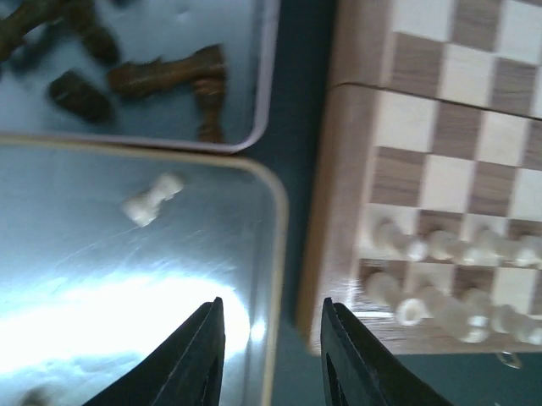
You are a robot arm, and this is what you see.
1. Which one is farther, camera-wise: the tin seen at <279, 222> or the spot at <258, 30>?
spot at <258, 30>
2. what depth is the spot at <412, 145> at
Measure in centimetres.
17.3
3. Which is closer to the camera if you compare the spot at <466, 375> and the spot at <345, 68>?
spot at <345, 68>
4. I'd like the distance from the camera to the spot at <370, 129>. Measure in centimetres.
16.7
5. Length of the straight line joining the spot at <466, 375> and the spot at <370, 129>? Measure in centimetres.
19.2
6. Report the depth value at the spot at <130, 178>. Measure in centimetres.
16.9
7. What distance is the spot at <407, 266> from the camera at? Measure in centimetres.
18.3
